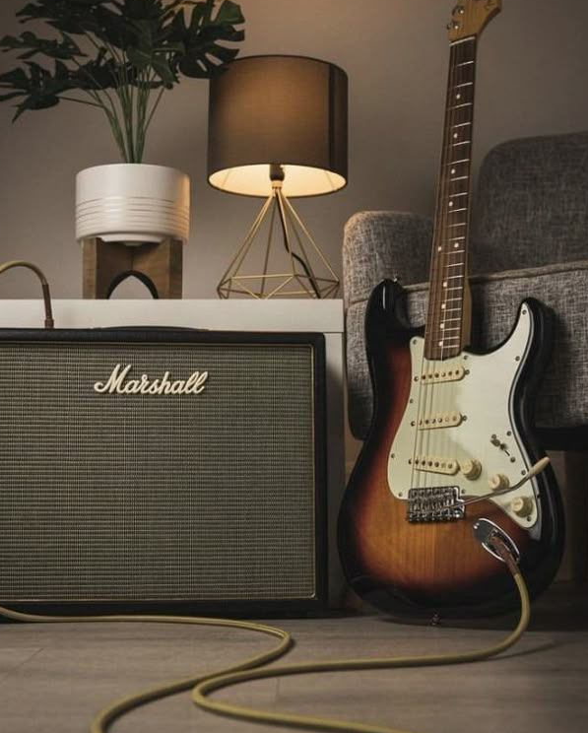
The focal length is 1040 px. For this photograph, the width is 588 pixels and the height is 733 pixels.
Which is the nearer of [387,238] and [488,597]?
[488,597]

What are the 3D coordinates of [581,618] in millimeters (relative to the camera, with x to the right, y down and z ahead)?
(380, 333, 1388)

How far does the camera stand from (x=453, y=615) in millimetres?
1273

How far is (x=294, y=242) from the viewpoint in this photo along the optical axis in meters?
2.17

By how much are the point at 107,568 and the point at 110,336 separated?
1.01 feet

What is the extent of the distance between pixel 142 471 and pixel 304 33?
119cm

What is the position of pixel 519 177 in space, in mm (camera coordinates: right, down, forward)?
(431, -360, 1984)

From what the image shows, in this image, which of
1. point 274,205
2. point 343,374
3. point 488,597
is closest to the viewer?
point 488,597

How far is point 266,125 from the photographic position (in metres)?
1.73

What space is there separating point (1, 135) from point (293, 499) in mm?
1164

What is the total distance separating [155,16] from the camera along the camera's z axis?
1.69 meters

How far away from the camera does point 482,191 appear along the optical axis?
2.03 metres

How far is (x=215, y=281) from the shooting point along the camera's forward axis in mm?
2142

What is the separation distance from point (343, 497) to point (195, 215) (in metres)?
0.91

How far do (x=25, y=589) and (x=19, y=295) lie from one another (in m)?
0.89

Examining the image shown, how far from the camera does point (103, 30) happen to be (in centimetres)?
172

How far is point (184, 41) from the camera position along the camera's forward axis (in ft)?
5.67

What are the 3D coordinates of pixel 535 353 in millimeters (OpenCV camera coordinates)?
(299, -17, 1291)

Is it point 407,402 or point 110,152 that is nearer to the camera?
point 407,402

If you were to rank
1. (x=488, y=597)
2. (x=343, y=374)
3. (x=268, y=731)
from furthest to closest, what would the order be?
(x=343, y=374)
(x=488, y=597)
(x=268, y=731)

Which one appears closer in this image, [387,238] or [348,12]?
[387,238]

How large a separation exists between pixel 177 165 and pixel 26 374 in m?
0.89

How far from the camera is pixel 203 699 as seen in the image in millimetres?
832
